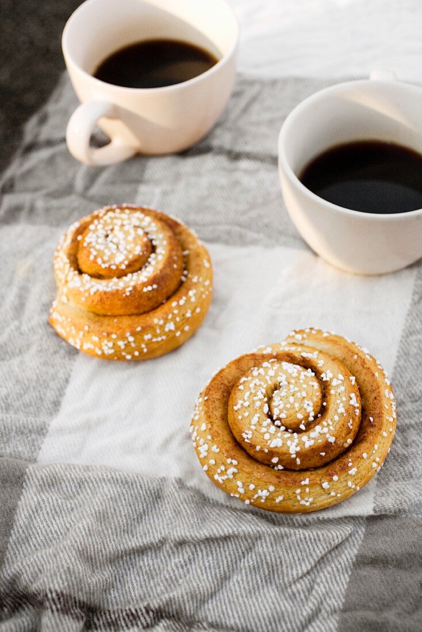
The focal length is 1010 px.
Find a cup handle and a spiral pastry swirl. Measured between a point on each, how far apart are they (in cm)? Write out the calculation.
Cup handle: pixel (85, 133), depth ≈ 57.0 cm
Spiral pastry swirl: pixel (295, 423), depth ≈ 49.8 cm
Difference in the image plane ≈ 19.3 cm
Depth difference = 57.0 - 49.8 = 7.2 cm
Total distance = √(difference in the image plane² + depth difference²) = √(19.3² + 7.2²) = 20.6 cm
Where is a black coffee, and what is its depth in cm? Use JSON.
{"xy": [154, 64], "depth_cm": 62.0}
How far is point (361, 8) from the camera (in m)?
0.699
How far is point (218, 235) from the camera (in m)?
0.608
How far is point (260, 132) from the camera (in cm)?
65.1
